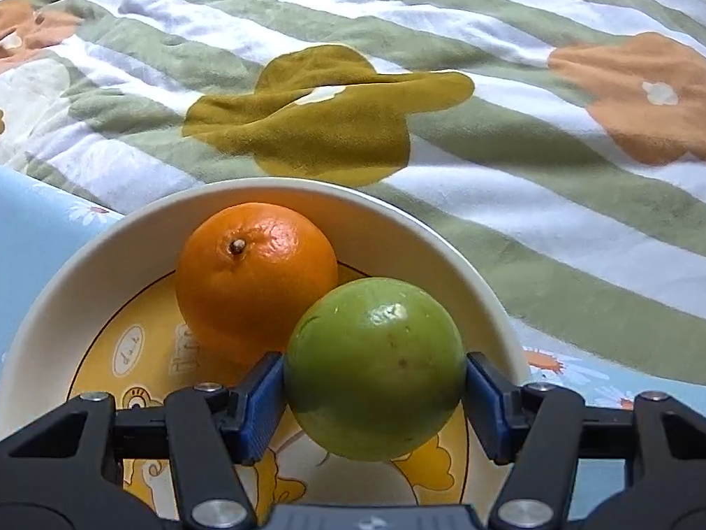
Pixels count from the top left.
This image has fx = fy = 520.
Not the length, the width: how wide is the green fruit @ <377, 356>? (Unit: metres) 0.046
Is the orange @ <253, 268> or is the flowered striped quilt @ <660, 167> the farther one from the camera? flowered striped quilt
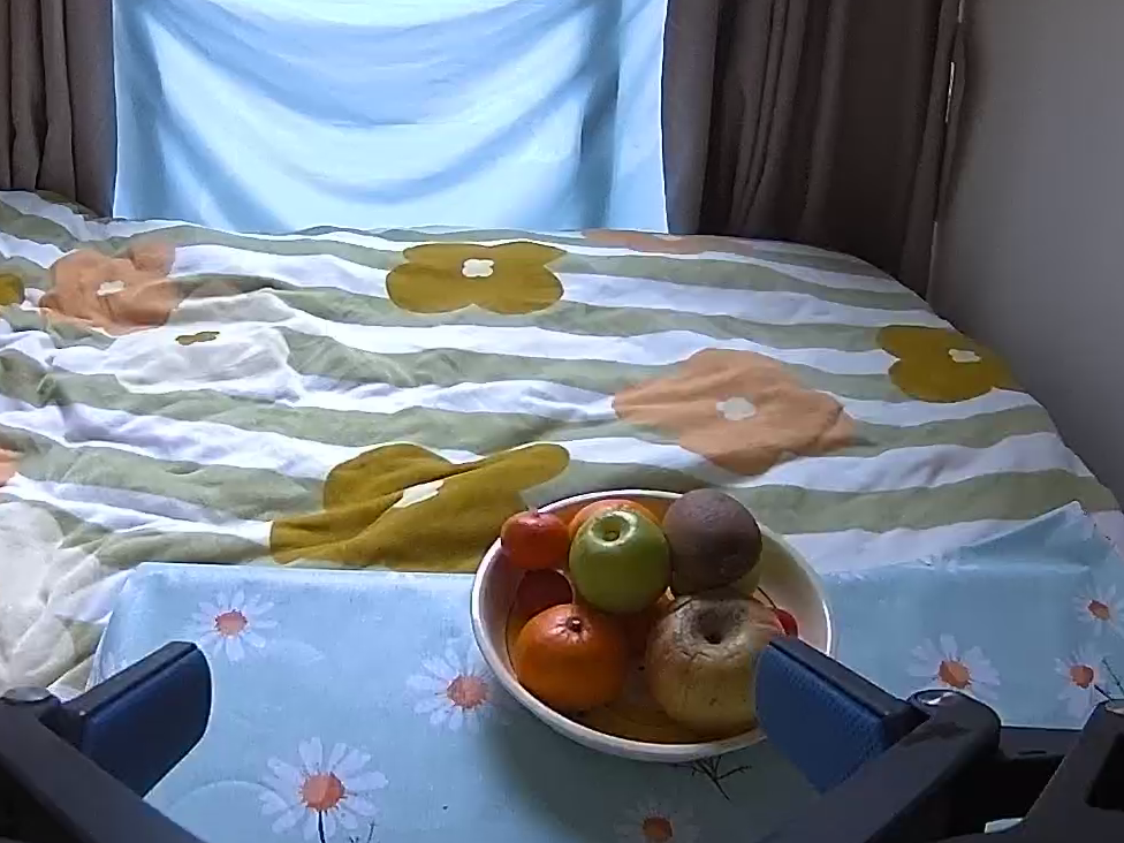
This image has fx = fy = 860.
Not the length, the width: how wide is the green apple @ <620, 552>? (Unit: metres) 0.050
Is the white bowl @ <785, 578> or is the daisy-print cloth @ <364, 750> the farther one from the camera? white bowl
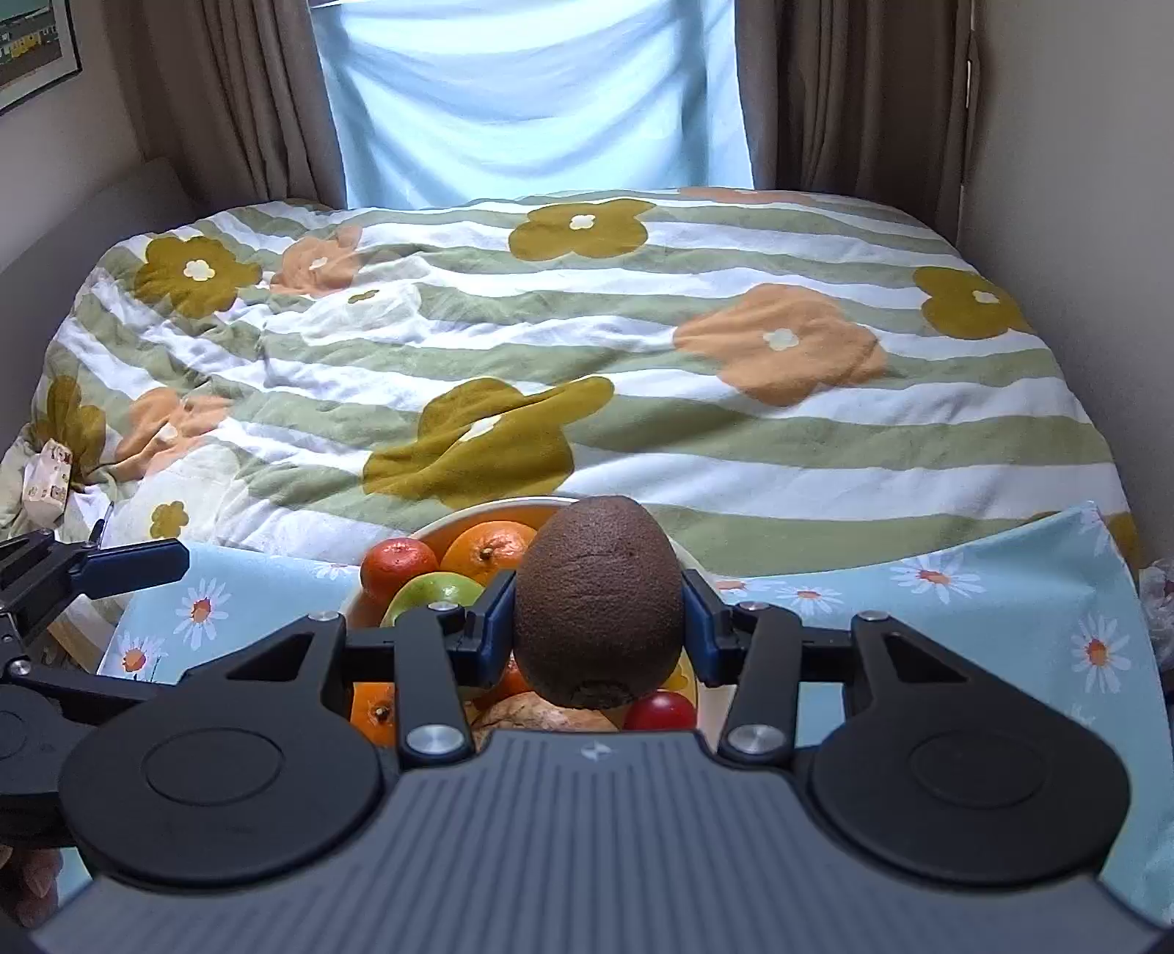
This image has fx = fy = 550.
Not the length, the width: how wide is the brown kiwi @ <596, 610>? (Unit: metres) 0.038
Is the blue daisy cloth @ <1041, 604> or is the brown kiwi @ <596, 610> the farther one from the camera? blue daisy cloth
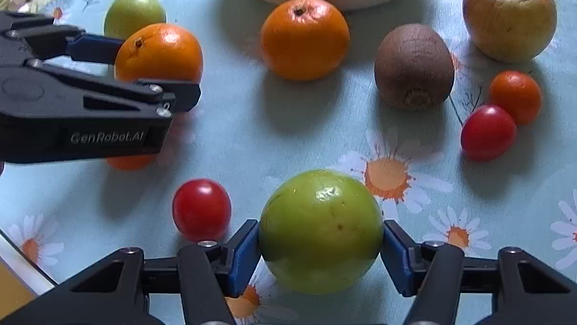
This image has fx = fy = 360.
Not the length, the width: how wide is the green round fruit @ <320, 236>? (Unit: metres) 0.044
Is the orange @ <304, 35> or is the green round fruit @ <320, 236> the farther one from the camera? orange
